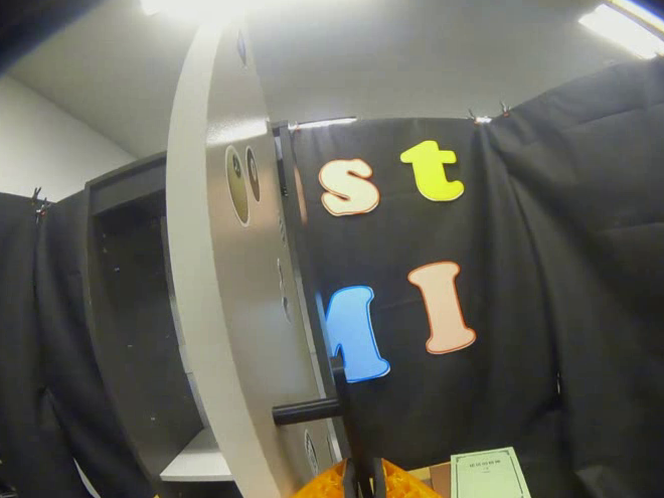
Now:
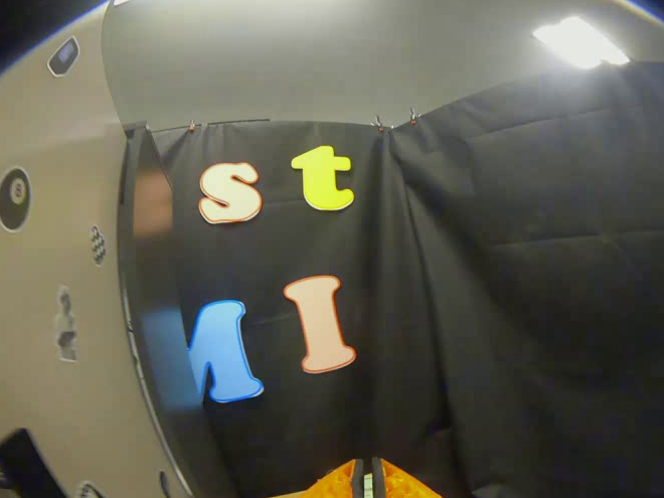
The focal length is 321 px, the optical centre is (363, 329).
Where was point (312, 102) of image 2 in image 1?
[405, 98]
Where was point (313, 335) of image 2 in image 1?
[436, 318]
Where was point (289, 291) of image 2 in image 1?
[412, 277]
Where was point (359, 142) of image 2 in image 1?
[459, 136]
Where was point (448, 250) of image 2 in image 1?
[557, 236]
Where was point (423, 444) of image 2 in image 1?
[533, 424]
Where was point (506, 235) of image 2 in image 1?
[609, 221]
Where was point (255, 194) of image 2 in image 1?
[371, 188]
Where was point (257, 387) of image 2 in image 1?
[384, 368]
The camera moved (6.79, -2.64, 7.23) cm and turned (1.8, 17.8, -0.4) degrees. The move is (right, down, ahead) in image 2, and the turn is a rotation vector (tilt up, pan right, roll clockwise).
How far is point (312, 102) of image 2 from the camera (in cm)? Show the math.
In image 1: (405, 98)
Lens distortion: too large to triangulate
Estimated depth ~ 98.5 cm
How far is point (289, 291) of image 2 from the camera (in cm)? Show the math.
In image 1: (412, 277)
Lens distortion: too large to triangulate
Estimated depth ~ 91.2 cm
